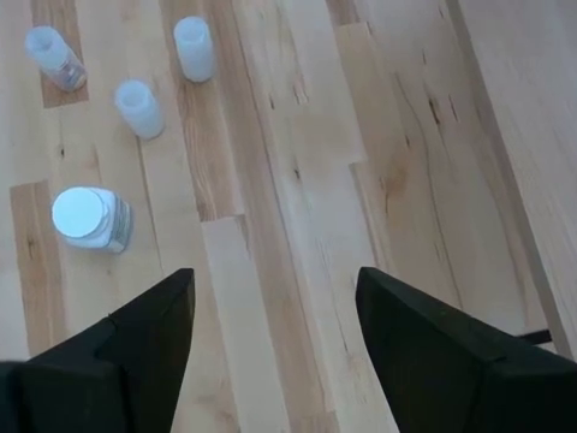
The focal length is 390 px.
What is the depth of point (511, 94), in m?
0.243
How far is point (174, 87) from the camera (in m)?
0.397
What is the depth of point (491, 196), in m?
0.382
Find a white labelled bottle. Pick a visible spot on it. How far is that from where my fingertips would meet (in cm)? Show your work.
Where the fingertips would meet: pixel (279, 285), depth ~ 10.9 cm
White labelled bottle: pixel (48, 48), depth ~ 33.8 cm
Forward = object depth - fingertip depth = 33.8 - 10.9 = 22.9 cm
Right of the fingertips ~ -17.9 cm
Down from the fingertips ~ -16.8 cm
Distance = sqrt(forward**2 + right**2 + down**2) = sqrt(22.9**2 + (-17.9)**2 + (-16.8)**2) = 33.6 cm
